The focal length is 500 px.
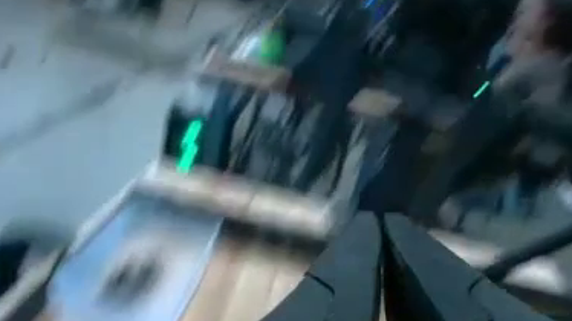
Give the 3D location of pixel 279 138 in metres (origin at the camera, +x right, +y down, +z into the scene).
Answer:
(-0.032, -0.124, 2.776)

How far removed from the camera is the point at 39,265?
61.3cm

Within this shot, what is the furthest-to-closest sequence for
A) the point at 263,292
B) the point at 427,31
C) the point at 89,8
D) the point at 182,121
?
1. the point at 89,8
2. the point at 182,121
3. the point at 263,292
4. the point at 427,31

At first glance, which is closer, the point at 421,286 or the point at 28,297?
the point at 421,286

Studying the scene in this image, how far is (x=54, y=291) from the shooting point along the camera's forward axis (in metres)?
0.54

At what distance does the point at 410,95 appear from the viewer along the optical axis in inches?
10.73

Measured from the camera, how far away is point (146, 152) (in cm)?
299.7

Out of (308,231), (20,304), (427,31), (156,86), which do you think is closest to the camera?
(427,31)

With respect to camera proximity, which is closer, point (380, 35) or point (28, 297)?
point (380, 35)

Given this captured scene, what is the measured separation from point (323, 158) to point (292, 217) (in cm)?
57.8

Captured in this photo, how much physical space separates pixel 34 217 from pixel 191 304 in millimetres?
1825

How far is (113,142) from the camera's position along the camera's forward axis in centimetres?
301.6

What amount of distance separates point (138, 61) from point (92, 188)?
2361 mm

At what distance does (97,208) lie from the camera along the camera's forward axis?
235.3 centimetres

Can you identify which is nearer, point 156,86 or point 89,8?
point 156,86

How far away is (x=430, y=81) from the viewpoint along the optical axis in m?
0.27

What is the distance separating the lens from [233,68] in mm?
1730

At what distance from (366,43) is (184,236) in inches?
19.70

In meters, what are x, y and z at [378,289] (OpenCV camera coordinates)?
(0.013, 0.019, 0.071)

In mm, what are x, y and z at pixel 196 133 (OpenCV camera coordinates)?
(-391, -120, 2253)

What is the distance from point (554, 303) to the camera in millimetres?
746

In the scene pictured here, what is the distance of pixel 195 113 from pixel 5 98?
1685 mm

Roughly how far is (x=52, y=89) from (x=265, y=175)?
1.82 m
